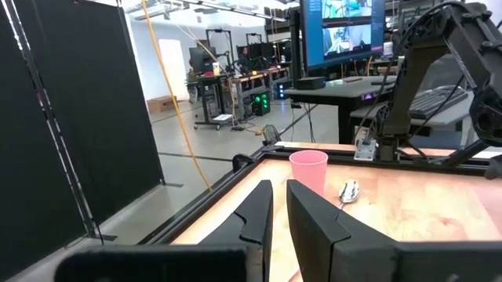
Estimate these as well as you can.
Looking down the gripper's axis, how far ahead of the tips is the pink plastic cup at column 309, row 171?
The pink plastic cup at column 309, row 171 is 38 cm ahead.
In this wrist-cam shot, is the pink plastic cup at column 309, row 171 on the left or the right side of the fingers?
The answer is right.
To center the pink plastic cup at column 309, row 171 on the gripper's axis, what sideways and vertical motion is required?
Shift 11 cm right and 18 cm down.
